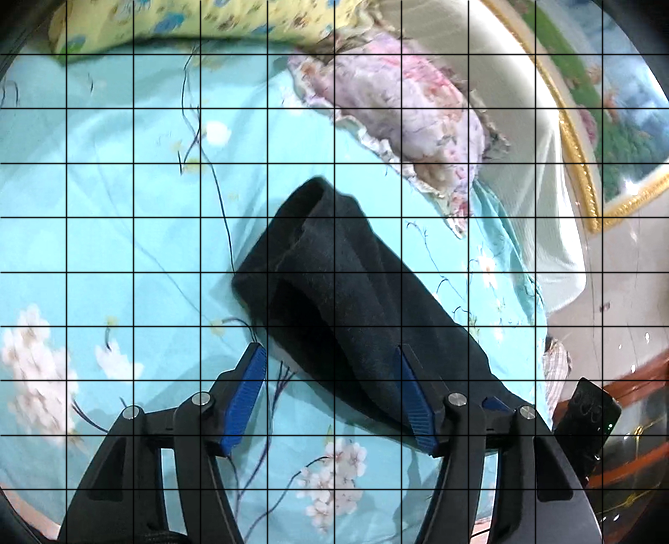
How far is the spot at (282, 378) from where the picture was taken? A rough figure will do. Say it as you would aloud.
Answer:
fifteen centimetres
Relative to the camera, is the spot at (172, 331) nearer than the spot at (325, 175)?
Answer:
yes
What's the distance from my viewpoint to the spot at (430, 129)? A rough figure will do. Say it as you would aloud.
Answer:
thirty-six centimetres
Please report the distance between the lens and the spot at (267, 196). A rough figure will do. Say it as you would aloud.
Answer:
twenty centimetres
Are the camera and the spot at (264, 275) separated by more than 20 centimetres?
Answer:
no
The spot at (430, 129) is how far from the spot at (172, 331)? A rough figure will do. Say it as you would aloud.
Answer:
forty-five centimetres
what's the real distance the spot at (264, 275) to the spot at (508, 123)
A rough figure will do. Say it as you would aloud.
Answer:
sixty-two centimetres
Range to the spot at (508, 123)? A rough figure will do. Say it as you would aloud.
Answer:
thirty-nine centimetres
